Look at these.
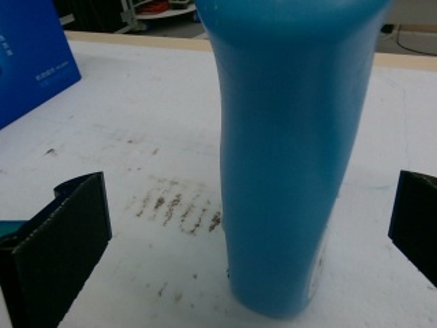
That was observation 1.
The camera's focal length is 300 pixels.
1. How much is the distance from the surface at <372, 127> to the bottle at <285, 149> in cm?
21.3 centimetres.
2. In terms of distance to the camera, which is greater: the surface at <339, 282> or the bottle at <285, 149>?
The surface at <339, 282>.
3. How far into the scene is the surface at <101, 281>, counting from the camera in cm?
17.5 centimetres.
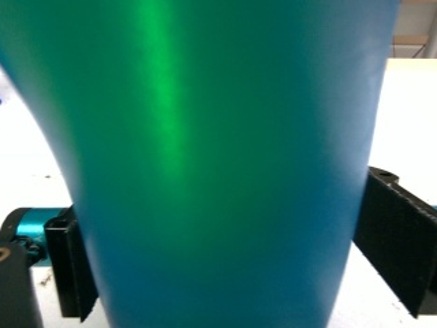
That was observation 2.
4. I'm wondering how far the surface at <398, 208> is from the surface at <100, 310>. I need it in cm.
12.7 centimetres.
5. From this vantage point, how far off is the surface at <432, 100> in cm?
25.0 centimetres.
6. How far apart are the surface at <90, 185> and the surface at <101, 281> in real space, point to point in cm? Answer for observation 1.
11.0 centimetres.
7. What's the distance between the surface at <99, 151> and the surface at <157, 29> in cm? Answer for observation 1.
230.4 centimetres.
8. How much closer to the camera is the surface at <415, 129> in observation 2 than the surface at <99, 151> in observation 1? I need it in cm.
4.7 centimetres.
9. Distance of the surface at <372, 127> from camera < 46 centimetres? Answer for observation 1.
Yes.
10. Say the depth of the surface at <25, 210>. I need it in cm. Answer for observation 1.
22.1 centimetres.
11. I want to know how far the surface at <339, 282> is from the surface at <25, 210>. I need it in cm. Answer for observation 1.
22.2 centimetres.
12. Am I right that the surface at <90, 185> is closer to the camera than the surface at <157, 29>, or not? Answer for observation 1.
Yes.
